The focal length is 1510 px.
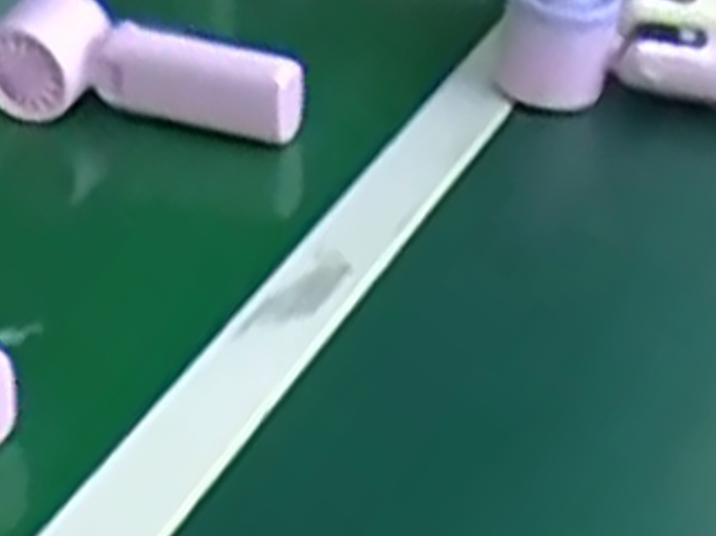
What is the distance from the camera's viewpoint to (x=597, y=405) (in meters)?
0.598

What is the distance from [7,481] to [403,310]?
0.173 m

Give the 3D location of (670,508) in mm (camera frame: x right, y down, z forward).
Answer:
(124, 96, 607)

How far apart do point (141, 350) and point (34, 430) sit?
0.079m

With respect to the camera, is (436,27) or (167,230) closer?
(167,230)

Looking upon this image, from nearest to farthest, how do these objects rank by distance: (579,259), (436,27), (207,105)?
(579,259), (207,105), (436,27)

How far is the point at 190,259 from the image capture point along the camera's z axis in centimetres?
80.3

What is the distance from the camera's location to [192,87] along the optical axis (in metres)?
0.763

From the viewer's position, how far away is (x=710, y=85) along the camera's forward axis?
0.778 meters

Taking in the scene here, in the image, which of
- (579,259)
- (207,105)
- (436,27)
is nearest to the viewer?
(579,259)

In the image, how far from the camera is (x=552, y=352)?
0.594m

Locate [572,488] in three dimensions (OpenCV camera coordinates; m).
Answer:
(0.088, 0.091, 0.624)

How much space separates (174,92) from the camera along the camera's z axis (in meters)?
0.770

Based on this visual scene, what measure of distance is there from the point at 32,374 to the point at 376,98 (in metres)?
0.353

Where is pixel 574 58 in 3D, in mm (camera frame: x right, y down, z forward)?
(111, -107, 791)

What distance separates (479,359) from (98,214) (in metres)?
0.275

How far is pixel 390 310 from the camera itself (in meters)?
0.619

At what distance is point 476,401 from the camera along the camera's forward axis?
62.3cm

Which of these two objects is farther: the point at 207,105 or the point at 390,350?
the point at 207,105

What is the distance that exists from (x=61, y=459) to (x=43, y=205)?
14.5 cm

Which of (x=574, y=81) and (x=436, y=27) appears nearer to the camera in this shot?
(x=574, y=81)

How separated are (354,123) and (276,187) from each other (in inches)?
11.54

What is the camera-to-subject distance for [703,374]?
0.571 meters
